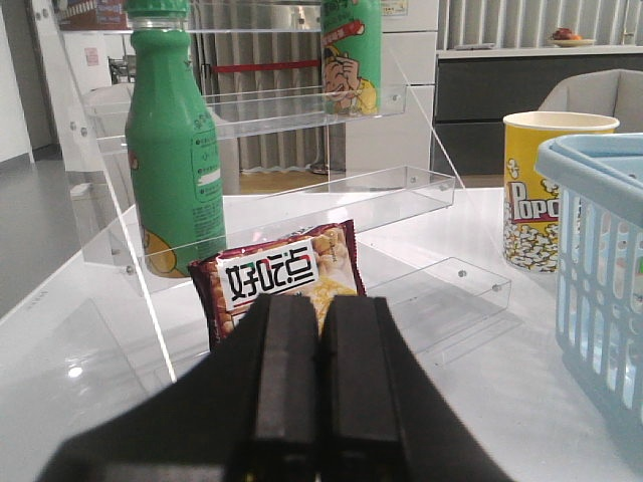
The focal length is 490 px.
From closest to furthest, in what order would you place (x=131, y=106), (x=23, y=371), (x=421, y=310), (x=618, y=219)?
(x=618, y=219) < (x=131, y=106) < (x=23, y=371) < (x=421, y=310)

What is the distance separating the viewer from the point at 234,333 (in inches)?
3.78

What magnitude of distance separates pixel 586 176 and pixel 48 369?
0.463 m

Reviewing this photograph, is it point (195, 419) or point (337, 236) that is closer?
point (195, 419)

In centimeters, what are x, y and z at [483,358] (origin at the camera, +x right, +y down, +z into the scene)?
(14.4, 12.5, 44.2)

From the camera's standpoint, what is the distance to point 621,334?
334mm

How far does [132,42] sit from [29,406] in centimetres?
29.7

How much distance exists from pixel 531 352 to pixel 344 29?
361 mm

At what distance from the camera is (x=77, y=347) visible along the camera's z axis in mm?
476

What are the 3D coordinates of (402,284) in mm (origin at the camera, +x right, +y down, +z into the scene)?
(95, 78, 581)

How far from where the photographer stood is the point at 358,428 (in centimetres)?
7.1

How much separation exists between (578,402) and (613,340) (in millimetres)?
71

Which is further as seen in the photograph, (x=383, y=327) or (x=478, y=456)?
(x=383, y=327)

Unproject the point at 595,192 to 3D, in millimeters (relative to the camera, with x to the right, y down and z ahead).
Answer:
(170, -16, 309)

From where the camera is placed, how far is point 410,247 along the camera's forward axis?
2.242 ft

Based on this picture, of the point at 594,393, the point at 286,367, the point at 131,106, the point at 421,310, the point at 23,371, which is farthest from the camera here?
the point at 421,310

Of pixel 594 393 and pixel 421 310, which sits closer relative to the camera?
pixel 594 393

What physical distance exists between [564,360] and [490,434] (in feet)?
0.384

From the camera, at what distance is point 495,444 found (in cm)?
34.9

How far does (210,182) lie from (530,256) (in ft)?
1.338

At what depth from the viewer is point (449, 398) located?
0.395 meters

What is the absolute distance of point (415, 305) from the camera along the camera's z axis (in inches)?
20.97

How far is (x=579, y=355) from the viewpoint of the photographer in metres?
0.399
